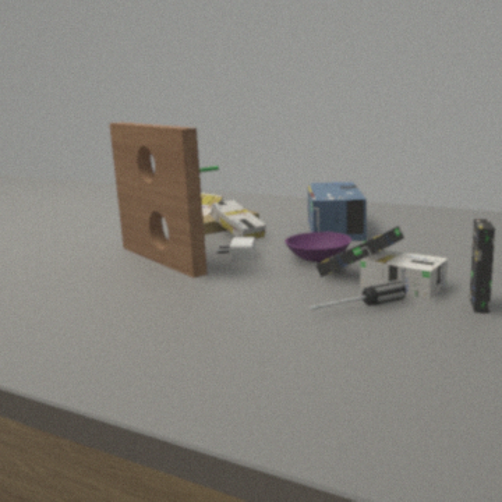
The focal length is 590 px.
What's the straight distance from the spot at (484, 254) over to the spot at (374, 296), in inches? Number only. 4.6
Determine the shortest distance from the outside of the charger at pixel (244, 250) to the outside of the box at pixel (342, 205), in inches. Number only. 3.6
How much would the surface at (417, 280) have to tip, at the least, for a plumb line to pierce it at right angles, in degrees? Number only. 90
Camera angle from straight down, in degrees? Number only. 74
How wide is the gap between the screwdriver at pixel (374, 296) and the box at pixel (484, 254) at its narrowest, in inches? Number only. 2.6
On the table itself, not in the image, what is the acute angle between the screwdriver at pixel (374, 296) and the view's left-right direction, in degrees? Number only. 21
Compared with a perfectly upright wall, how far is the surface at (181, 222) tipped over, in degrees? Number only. 0
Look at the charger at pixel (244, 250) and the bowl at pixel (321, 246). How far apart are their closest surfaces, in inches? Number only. 1.7
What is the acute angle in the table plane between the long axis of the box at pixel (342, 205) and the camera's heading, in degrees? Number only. 3
